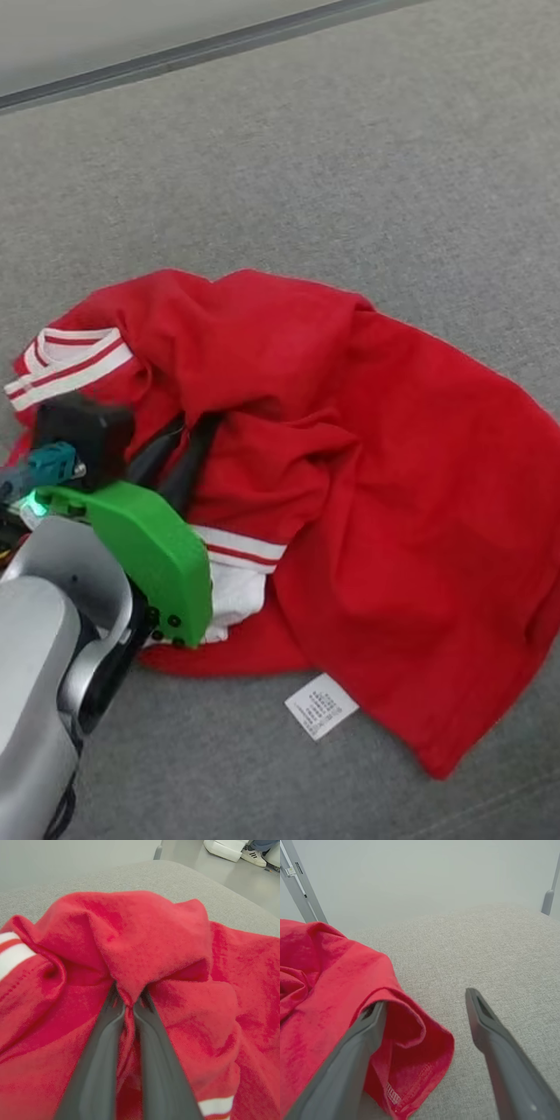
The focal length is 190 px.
- How much farther from the camera is pixel [272, 887] than pixel [144, 932]?
- 157.4 cm
- If I'm looking through this camera, how far away is pixel [231, 957]?
- 17.2 cm
- How far off is pixel [274, 990] from whoever took this picture?
- 17.2 cm
- What's the z-distance of pixel [21, 876] from the camera?
- 52.8 cm
- Depth comparison between pixel [18, 895] and pixel [225, 893]: which is farther?
- pixel [225, 893]
